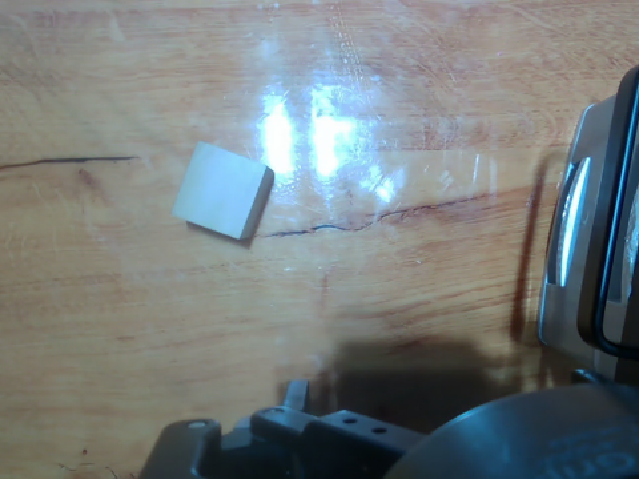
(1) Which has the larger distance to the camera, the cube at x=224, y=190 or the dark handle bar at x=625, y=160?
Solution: cube
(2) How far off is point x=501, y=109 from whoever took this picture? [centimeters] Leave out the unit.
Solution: 42.0
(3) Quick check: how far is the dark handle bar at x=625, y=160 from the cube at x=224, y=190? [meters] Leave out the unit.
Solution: 0.225
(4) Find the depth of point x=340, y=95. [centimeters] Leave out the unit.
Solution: 42.3
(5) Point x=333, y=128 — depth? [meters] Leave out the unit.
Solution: 0.424
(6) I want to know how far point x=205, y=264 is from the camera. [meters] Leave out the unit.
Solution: 0.429
